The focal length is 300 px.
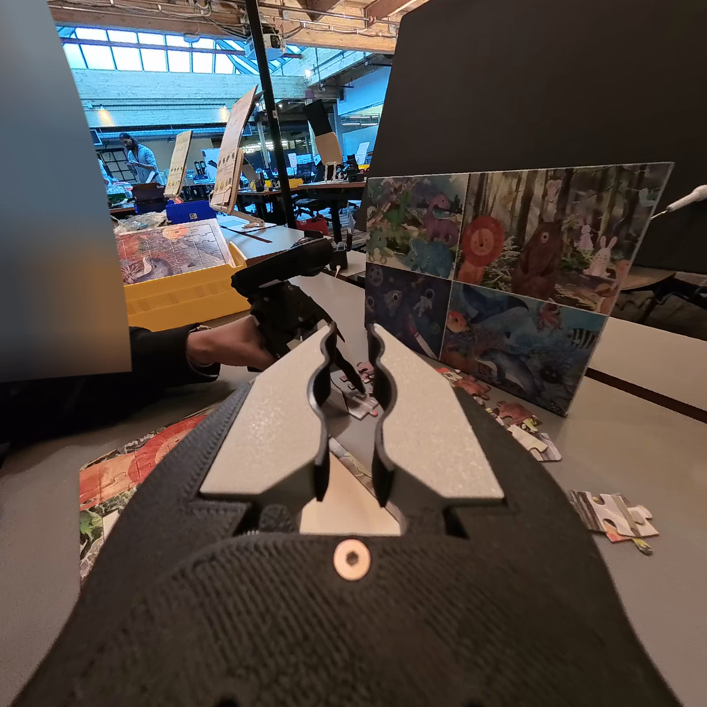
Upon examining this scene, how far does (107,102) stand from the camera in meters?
4.837

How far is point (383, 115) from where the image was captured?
1.475 ft

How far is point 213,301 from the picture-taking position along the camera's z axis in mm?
574

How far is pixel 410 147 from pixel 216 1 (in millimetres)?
6841

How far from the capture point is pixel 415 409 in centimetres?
8.5

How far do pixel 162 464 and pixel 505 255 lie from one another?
329mm

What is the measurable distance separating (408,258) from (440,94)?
0.207m

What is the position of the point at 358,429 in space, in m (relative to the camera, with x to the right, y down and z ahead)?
(0.006, 0.081, 0.318)

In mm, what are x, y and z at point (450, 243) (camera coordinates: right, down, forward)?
(111, -126, 343)

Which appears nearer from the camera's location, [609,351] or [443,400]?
[443,400]

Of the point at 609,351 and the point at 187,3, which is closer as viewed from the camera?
the point at 609,351

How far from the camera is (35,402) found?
1.080 ft

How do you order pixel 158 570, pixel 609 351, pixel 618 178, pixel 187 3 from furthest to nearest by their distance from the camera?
pixel 187 3, pixel 609 351, pixel 618 178, pixel 158 570

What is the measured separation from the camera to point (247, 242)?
1.078m

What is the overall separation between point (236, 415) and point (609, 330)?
1.746 ft

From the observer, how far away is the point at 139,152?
15.557 ft

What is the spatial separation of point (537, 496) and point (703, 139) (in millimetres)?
329

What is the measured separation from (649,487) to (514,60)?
0.422 metres

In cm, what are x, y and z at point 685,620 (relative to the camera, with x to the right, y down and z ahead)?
(19.1, 15.3, 17.2)

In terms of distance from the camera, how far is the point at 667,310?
5.809 feet

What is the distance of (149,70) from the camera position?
4872mm

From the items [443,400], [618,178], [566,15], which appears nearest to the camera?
[443,400]

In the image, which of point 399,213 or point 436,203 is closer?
point 436,203
